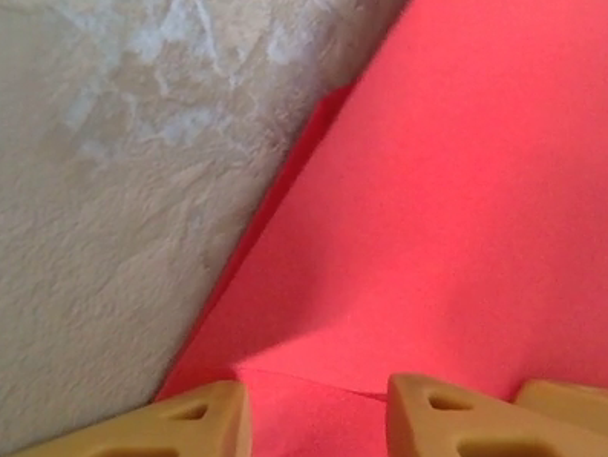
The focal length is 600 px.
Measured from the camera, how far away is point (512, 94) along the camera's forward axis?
4.46 inches

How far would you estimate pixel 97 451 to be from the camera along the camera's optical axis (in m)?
0.073

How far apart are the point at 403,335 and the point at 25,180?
0.076 meters

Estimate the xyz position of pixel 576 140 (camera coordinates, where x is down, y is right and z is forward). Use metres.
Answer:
(-0.020, 0.061, 0.131)

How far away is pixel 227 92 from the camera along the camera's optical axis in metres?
0.073

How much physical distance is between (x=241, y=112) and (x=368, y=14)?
0.084 feet

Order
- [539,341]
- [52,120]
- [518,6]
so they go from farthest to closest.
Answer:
[539,341]
[518,6]
[52,120]

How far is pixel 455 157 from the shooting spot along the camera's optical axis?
10.8cm

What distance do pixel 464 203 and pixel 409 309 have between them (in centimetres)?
2.3

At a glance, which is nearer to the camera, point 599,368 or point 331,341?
point 331,341

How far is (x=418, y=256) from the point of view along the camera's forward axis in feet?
0.360

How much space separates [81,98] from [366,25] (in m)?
0.044

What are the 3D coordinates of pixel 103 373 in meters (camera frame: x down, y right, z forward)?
(0.018, -0.025, 0.077)

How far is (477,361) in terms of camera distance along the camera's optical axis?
0.126m

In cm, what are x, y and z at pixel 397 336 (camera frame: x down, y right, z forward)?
(2.0, 1.7, 11.3)

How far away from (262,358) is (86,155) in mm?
44

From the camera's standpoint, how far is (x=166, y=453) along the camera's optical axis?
0.074 metres

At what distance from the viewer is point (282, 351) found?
0.313ft

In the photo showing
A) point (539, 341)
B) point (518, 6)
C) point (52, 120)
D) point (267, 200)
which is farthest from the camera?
point (539, 341)

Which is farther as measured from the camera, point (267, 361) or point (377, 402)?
point (377, 402)

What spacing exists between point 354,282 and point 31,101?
0.198ft

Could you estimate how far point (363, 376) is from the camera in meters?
0.110

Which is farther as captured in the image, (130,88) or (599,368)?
(599,368)
